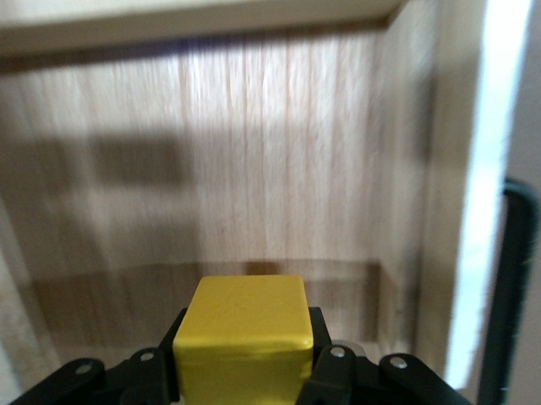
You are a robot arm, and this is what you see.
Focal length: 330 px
i need the depth for the drawer floor located at (279, 169)
a: 16.4 centimetres
b: 4.6 centimetres
c: 8.7 centimetres
Answer: a
In this picture, how far from the camera is the block located at (246, 326)?
a: 7.8 centimetres
b: 16.9 centimetres
c: 11.4 centimetres
Answer: c
Depth reading at point (243, 20)?
a: 7.5 centimetres
b: 21.6 centimetres
c: 12.7 centimetres
Answer: c
What's the distance to point (299, 75) from the camera position?
a: 14.8 centimetres
b: 26.5 centimetres
Answer: a
distance camera point (317, 139)
a: 15.7 centimetres
b: 26.4 centimetres
Answer: a
How far apart, point to point, are the drawer floor located at (279, 169) and the block located at (246, 326)?
a: 13.4 centimetres
b: 7.9 centimetres
Answer: b
How much distance separates the camera from point (409, 225)?
a: 8.4 centimetres
b: 13.8 centimetres
Answer: b
Taking depth into account, what's the distance between point (356, 206) and point (299, 75)?
a: 6.9 centimetres
b: 12.3 centimetres
Answer: a
